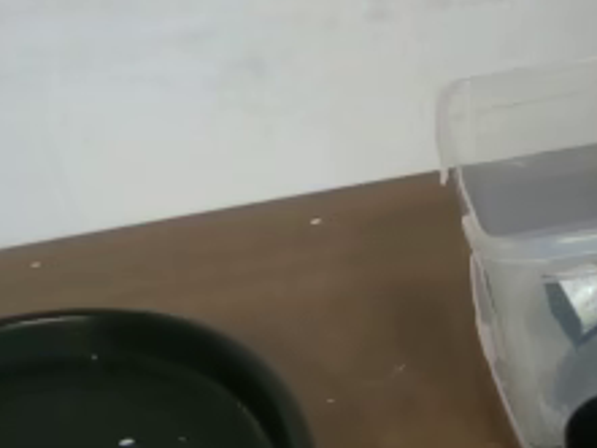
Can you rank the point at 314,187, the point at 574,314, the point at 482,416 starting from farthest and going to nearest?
the point at 314,187, the point at 482,416, the point at 574,314

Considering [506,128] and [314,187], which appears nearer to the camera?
[506,128]

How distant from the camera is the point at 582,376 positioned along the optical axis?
307 millimetres

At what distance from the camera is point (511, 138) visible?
0.453 m

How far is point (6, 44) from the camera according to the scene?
1.976ft

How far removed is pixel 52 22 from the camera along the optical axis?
594mm

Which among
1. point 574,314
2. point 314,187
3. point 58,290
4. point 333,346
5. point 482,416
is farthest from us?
point 314,187

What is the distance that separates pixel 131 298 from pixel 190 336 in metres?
0.111

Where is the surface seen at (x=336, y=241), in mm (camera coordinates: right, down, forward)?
(25, 12, 555)

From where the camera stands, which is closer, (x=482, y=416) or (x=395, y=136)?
(x=482, y=416)

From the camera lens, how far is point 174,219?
64.4cm

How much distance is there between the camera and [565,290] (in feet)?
0.941

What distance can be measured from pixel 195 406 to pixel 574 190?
22.8cm

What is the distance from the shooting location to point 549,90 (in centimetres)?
44.1

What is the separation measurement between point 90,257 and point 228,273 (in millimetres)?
121

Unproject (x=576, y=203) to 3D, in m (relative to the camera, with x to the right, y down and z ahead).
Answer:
(0.151, -0.011, 0.468)

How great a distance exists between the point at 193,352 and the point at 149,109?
0.739 feet

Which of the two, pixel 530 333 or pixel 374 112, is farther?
pixel 374 112

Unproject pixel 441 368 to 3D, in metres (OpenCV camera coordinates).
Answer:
(0.069, 0.069, 0.412)

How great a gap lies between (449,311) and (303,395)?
0.093m

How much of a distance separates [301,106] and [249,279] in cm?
13.8

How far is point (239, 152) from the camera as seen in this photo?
62.6cm

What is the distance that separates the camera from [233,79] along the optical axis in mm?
604
